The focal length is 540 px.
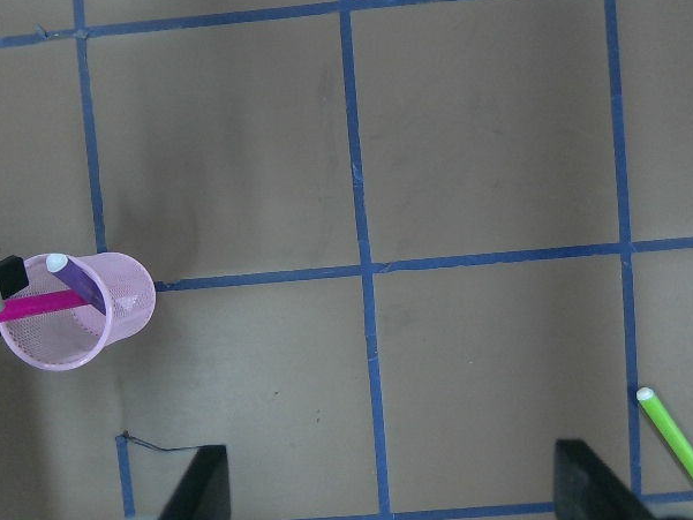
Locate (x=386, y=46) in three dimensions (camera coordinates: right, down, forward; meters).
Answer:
(0.036, -0.191, 0.480)

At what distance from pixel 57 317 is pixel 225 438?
0.615ft

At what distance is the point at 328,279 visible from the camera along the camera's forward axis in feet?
1.623

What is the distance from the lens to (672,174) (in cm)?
47.8

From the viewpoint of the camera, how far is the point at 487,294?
1.609ft

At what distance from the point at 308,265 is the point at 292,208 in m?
0.055

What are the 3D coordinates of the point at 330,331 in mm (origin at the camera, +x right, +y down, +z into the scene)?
(-15, 66, 498)

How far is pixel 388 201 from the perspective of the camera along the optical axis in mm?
488

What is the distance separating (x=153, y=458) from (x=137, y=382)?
0.246 feet

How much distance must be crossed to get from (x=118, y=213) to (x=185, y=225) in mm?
63

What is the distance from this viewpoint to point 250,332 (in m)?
0.500

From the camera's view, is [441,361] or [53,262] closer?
[53,262]

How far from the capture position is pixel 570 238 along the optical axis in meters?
0.485

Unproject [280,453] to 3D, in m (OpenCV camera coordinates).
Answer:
(-0.062, 0.183, 0.506)

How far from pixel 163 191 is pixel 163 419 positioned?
214 mm

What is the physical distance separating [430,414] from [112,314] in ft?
0.954

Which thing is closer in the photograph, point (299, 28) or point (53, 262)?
point (53, 262)

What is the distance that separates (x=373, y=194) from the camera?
0.488 m

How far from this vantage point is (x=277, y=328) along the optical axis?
19.65 inches

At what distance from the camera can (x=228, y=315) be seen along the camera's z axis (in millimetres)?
500

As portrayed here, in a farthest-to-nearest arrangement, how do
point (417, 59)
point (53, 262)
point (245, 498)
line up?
point (245, 498), point (417, 59), point (53, 262)

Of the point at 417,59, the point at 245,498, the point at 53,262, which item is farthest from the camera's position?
the point at 245,498
